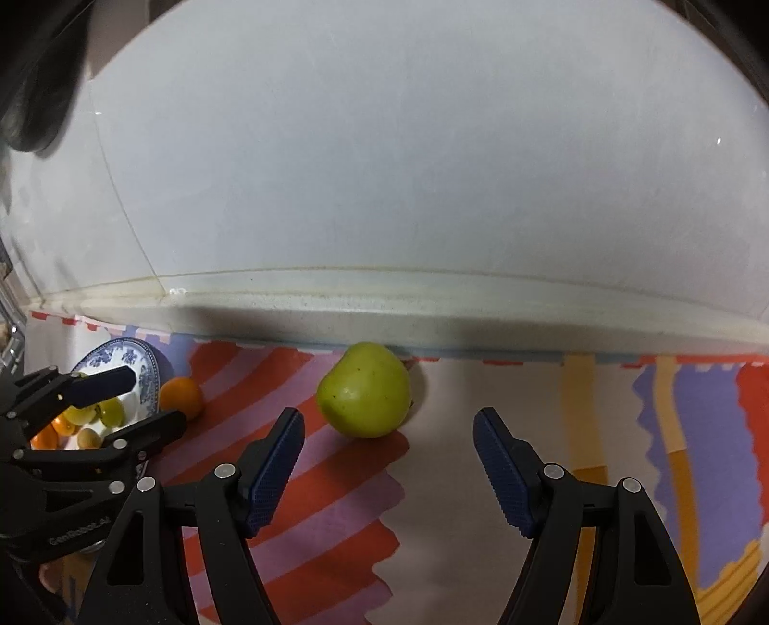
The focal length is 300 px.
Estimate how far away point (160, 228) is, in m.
0.155
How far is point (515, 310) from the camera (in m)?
0.158
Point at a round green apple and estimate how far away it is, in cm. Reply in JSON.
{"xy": [365, 391], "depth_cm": 13.2}
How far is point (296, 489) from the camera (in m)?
0.139
